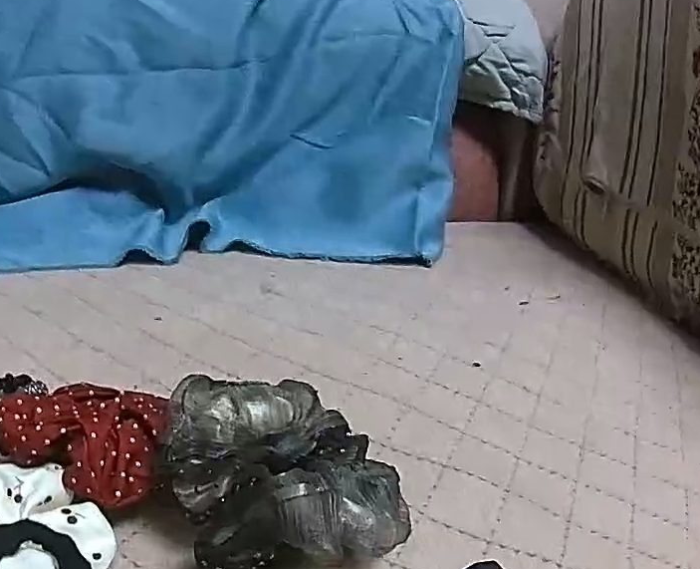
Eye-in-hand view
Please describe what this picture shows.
Several gathered fabric hair accessories lie on a pale pinkish surface with a grid pattern, with a blue cloth hanging behind them and a striped, patterned piece of upholstery on the right.
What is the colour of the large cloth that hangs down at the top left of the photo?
Blue
Guess how far the white dotted scrunchie @ <21, 492> is from the lens. [centimetres]
Around 20.5 cm.
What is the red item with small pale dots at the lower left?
It is a fabric hair scrunchie.
quick q: pixel <548, 371> farther from cam than the grey sheer scrunchie @ <276, 481>? Write 1 for yes and 0 for no.
1
I want to know how far the red polka-dot scrunchie @ <102, 446> is from the camera. [centimetres]
Around 21.7 cm.
